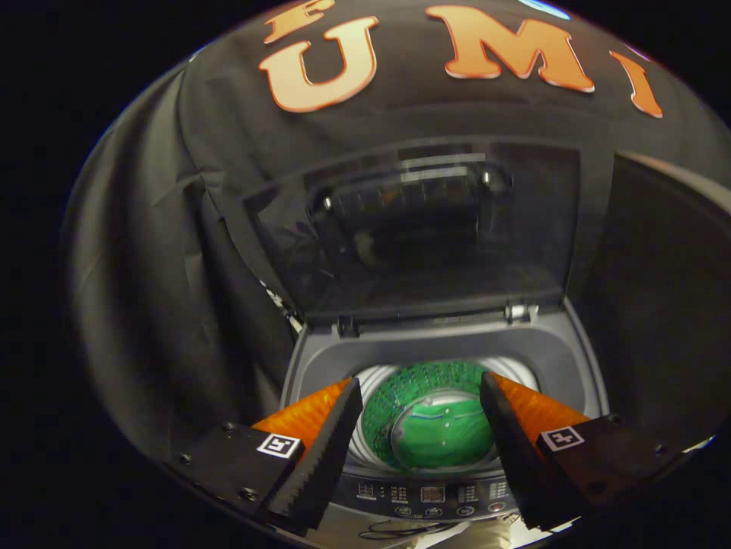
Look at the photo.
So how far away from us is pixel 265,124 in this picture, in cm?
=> About 49.4 centimetres
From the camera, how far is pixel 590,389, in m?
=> About 0.164 metres
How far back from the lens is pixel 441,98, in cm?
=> About 36.6 centimetres
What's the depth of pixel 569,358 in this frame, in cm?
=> About 22.3 centimetres
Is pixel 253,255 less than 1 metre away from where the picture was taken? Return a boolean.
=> True
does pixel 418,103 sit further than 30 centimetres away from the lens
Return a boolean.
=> True
